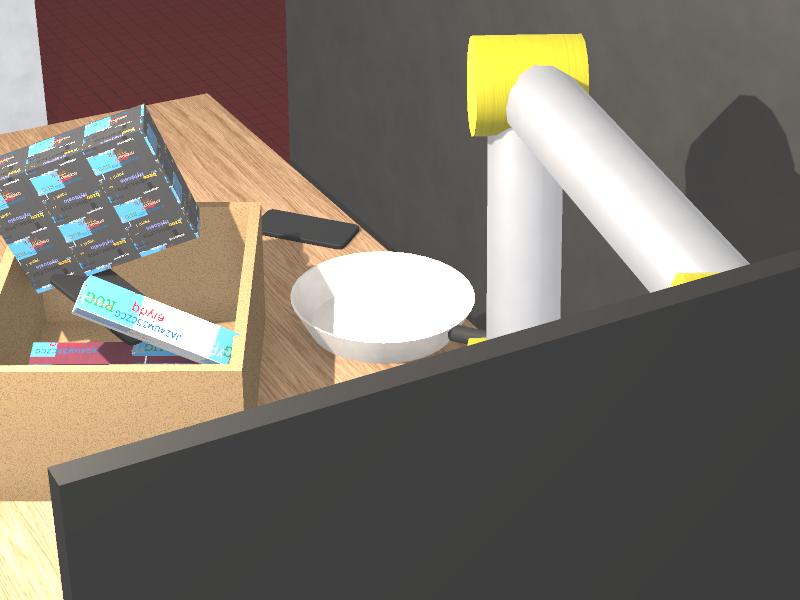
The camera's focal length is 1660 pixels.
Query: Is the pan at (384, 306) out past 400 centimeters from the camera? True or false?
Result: false
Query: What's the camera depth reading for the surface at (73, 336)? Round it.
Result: The depth is 214 centimeters.
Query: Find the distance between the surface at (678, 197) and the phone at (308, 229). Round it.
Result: That's roughly 102 centimeters.
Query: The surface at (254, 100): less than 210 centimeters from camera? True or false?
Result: false
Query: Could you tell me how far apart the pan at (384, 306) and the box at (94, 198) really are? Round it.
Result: Looks like 45 centimeters.
